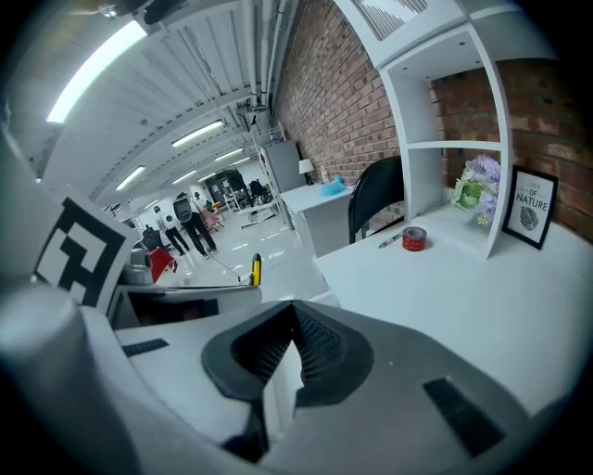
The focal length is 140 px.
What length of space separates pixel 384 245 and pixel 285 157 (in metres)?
2.165

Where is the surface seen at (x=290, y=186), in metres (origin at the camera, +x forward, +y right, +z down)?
(2.254, -0.089, -0.772)

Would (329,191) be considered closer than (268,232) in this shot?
Yes

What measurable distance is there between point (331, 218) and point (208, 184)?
453.3 cm

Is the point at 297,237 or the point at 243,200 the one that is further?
the point at 243,200

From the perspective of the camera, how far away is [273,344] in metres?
0.079

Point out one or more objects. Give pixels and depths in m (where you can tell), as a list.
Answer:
- red tape roll (414, 239): 0.283 m
- pen (390, 241): 0.355 m
- flower pot (473, 192)

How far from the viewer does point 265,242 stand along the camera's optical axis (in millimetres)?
2440

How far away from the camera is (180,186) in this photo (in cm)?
378.1

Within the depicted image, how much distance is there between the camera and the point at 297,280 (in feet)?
4.567

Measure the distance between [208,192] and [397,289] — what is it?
5.147 metres

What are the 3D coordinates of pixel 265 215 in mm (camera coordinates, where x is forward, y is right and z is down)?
(3780, -838, -487)

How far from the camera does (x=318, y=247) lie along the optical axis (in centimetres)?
111.6

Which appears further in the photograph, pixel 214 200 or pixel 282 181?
pixel 214 200

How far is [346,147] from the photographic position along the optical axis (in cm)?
101.4

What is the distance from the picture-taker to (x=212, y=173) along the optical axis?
3.885 m

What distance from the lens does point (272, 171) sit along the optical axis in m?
2.116

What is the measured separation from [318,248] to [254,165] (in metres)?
4.095
